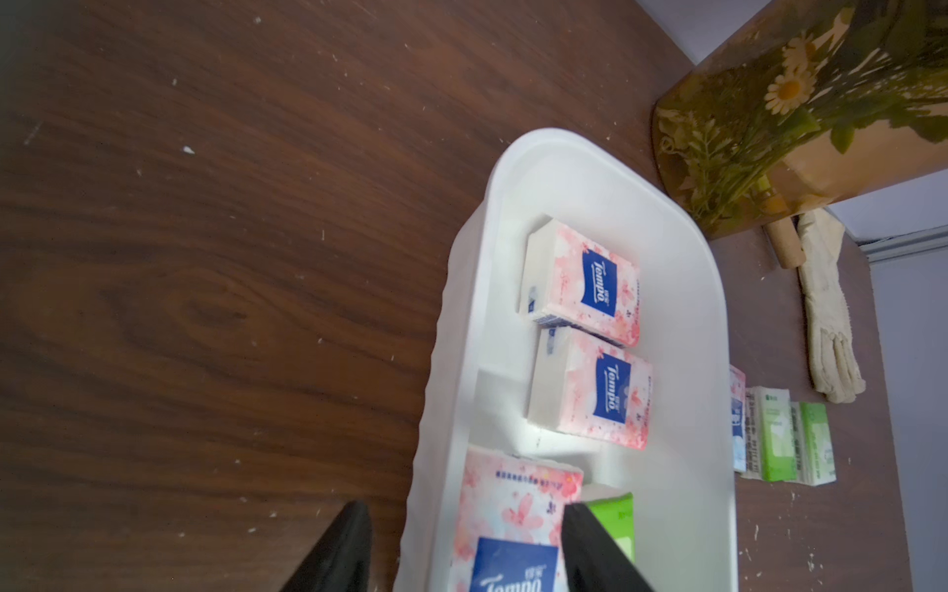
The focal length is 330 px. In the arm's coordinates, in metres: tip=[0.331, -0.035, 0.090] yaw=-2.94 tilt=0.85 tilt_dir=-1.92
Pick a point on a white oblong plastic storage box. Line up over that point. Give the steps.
White oblong plastic storage box: pixel (558, 177)
Going straight down, the gripper lands at: (457, 501)
Error right in the picture ≈ 0.060 m
Error up in the picture ≈ 0.133 m
Picture right, in the arm's axes = (cos(yaw), sin(yaw)) = (cos(-2.94), sin(-2.94)) = (-0.980, -0.200)
Picture up, in the arm's axes = (-sin(yaw), cos(yaw)) = (0.200, -0.980)
Move = error right * picture right + error up * picture up = 0.060 * (-0.980, -0.200) + 0.133 * (0.200, -0.980) = (-0.032, -0.142) m
Target = tip + move = (0.331, -0.035) + (-0.032, -0.142) = (0.299, -0.177) m
Distance to move = sqrt((-0.032)^2 + (-0.142)^2) = 0.146 m
Lined up already (within 0.02 m)? 0.146 >= 0.02, so no
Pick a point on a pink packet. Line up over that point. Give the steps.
Pink packet: pixel (590, 389)
Going straight down, the gripper lands at: (457, 501)
Error right in the picture ≈ 0.095 m
Error up in the picture ≈ 0.035 m
Picture right, in the arm's axes = (cos(yaw), sin(yaw)) = (cos(-2.94), sin(-2.94)) = (-0.980, -0.200)
Picture up, in the arm's axes = (-sin(yaw), cos(yaw)) = (0.200, -0.980)
Move = error right * picture right + error up * picture up = 0.095 * (-0.980, -0.200) + 0.035 * (0.200, -0.980) = (-0.086, -0.053) m
Target = tip + move = (0.331, -0.035) + (-0.086, -0.053) = (0.245, -0.088) m
Distance to move = sqrt((-0.086)^2 + (-0.053)^2) = 0.101 m
Lined up already (within 0.02 m)? 0.101 >= 0.02, so no
